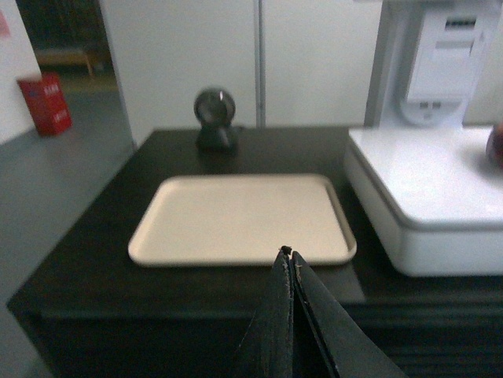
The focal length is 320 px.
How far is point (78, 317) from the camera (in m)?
0.367
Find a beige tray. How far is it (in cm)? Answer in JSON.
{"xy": [201, 220], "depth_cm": 49.3}
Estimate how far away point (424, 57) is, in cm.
54.1
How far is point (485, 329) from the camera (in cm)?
35.4
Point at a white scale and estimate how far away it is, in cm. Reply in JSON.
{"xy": [418, 117], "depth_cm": 62.0}
